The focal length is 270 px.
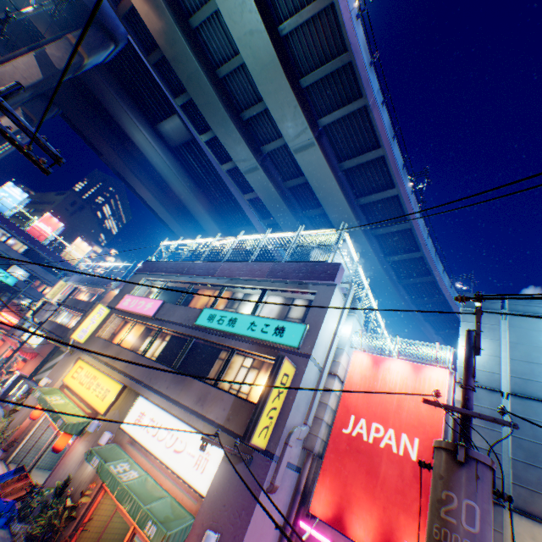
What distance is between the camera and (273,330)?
10289 millimetres

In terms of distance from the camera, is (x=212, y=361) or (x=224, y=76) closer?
(x=212, y=361)

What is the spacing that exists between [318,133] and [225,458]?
19.0 m

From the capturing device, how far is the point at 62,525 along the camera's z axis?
30.1 feet

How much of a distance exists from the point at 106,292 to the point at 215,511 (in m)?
24.5

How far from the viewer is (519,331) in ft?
25.8

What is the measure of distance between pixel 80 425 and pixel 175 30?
72.5 feet

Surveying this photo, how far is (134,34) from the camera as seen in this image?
774 inches

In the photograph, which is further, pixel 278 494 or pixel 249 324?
pixel 249 324

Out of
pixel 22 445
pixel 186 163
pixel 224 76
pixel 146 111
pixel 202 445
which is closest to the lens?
pixel 202 445

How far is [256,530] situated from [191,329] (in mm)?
7759

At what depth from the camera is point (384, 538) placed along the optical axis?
6594mm

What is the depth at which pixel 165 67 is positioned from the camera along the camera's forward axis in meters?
20.8

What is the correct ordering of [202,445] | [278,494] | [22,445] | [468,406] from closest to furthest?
[468,406] < [202,445] < [278,494] < [22,445]

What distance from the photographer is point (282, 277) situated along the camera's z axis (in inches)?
478

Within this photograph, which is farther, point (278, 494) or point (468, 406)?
point (278, 494)

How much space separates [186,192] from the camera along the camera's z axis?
1222 inches

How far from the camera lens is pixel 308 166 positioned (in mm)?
20188

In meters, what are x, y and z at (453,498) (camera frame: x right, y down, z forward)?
(2.71, 3.37, 4.02)

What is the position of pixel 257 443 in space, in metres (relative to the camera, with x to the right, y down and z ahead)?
(-0.36, 4.75, 7.47)

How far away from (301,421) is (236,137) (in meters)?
19.7

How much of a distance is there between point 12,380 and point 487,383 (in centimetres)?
3192

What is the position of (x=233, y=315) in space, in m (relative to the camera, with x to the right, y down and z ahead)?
(-1.66, 1.96, 11.94)
